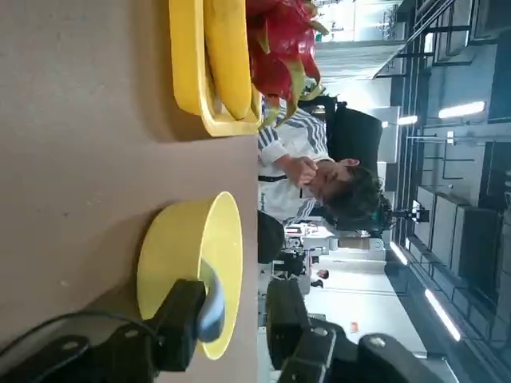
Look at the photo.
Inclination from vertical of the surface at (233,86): 18°
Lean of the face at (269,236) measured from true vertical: 48°
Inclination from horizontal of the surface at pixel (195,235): 76°
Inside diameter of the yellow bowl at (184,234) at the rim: 11.1 cm
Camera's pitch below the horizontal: 11°
